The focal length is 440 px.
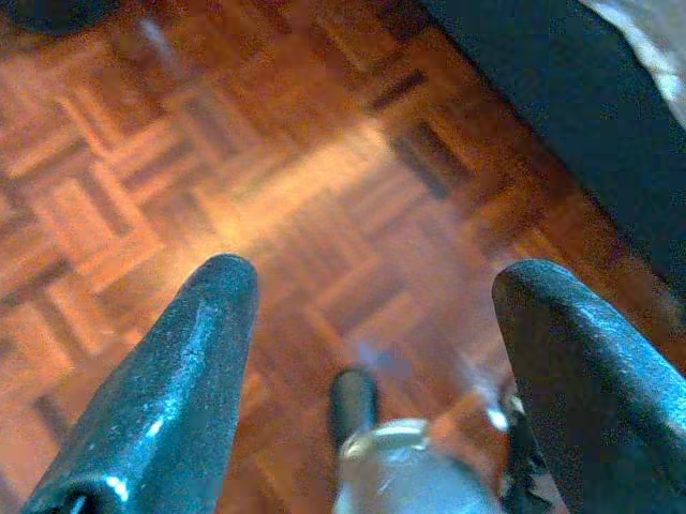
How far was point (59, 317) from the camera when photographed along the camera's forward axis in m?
0.621

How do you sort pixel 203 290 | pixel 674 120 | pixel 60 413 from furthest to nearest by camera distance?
pixel 60 413, pixel 674 120, pixel 203 290

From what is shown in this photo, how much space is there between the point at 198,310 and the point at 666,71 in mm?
543

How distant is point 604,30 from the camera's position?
0.464 meters

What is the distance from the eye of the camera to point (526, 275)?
9.1 centimetres

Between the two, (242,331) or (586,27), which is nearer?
(242,331)

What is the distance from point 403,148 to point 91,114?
509 mm

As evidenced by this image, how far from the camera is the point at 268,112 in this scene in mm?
710

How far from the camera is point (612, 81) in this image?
48.5 cm

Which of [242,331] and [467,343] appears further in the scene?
[467,343]

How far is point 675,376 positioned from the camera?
0.201 ft

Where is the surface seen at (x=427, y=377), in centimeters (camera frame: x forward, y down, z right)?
(63.1, 18.1, 12.2)

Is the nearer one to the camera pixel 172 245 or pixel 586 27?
pixel 586 27

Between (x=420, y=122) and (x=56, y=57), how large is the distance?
62.0 centimetres

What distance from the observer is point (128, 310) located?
2.057 feet

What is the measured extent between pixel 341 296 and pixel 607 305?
1.887 feet

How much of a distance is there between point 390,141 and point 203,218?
32.2 cm

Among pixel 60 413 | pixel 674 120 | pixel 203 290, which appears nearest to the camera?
pixel 203 290

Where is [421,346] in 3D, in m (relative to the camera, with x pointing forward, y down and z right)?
(0.638, 0.136, 0.115)

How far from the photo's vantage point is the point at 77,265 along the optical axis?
2.088 feet

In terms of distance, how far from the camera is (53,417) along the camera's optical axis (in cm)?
59.3

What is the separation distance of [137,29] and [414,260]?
61.6 centimetres

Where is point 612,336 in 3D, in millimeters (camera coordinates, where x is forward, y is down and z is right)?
(67, 13, 42)
